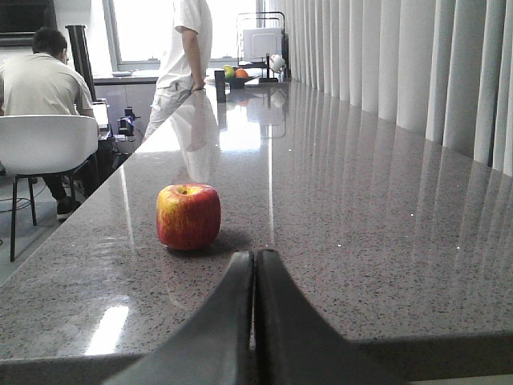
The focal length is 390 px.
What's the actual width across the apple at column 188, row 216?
~67 millimetres
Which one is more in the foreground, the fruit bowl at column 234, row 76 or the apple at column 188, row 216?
The apple
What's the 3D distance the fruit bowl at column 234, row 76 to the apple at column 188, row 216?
~2098 millimetres
